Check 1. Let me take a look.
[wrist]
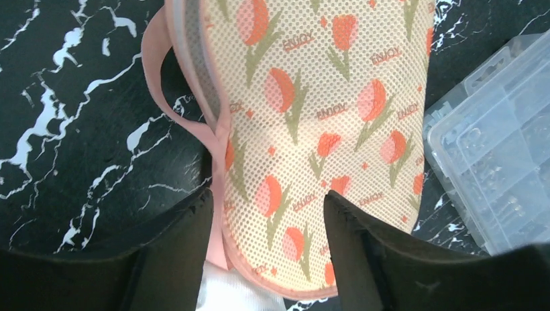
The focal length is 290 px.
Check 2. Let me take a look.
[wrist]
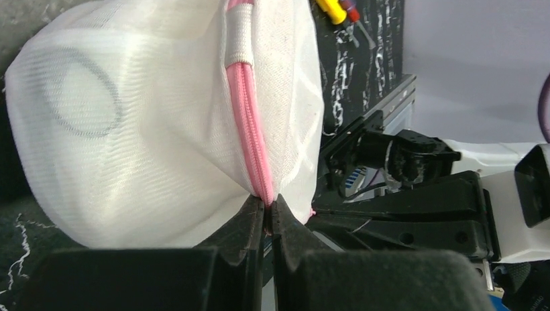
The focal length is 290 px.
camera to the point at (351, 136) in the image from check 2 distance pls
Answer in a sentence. The camera is 485 millimetres from the point at (351, 136) in the image from check 2.
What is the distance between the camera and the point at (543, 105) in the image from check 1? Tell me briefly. 242 millimetres or so.
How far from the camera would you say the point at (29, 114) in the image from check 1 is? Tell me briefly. Roughly 198 millimetres.
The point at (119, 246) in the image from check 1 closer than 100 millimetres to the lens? yes
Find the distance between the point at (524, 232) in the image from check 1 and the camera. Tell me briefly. Looks like 288 millimetres.
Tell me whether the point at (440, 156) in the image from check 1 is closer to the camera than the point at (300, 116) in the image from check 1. no
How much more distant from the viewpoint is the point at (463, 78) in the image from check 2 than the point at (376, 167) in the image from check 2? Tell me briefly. Just about 127 millimetres.
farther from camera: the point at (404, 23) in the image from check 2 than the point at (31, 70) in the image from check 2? yes
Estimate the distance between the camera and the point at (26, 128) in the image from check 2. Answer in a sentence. The point at (26, 128) in the image from check 2 sits about 134 millimetres away.
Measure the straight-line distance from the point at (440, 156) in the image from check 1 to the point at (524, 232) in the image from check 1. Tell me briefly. The distance is about 145 millimetres.
